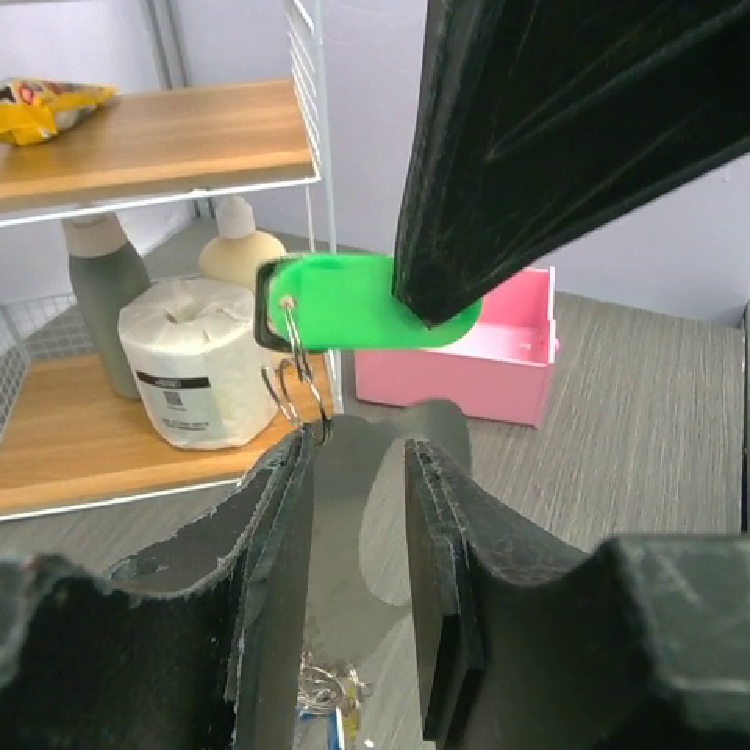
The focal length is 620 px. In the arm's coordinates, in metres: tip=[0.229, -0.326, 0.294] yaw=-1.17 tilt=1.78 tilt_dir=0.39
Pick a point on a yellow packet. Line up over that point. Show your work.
Yellow packet: pixel (25, 110)
Spot straight below the gripper: below the image
Gap right in the image ≈ -0.210 m
Gap up in the image ≈ 0.295 m
Image right, in the arm's axes = (cos(yaw), sin(yaw)) = (cos(-1.17), sin(-1.17)) = (0.390, -0.921)
Image up, in the arm's axes = (-sin(yaw), cos(yaw)) = (0.921, 0.390)
Move = gap right * image right + gap up * image up = -0.210 * (0.390, -0.921) + 0.295 * (0.921, 0.390) = (0.190, 0.308) m
Goal = tip + move = (0.229, -0.326) + (0.190, 0.308) = (0.419, -0.018) m
Distance to move = sqrt(0.190^2 + 0.308^2) = 0.362 m
Lined up before the move (within 0.02 m)? 0.362 >= 0.02, so no
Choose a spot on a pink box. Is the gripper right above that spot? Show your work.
Pink box: pixel (494, 371)
Spot straight below the gripper: below the image
Gap right in the image ≈ 0.094 m
Gap up in the image ≈ 0.293 m
Image right, in the arm's axes = (cos(yaw), sin(yaw)) = (cos(-1.17), sin(-1.17)) = (0.390, -0.921)
Image up, in the arm's axes = (-sin(yaw), cos(yaw)) = (0.921, 0.390)
Move = gap right * image right + gap up * image up = 0.094 * (0.390, -0.921) + 0.293 * (0.921, 0.390) = (0.307, 0.028) m
Goal = tip + move = (0.229, -0.326) + (0.307, 0.028) = (0.536, -0.298) m
Distance to move = sqrt(0.307^2 + 0.028^2) = 0.308 m
Lined up (within 0.02 m)? 0.308 >= 0.02, so no
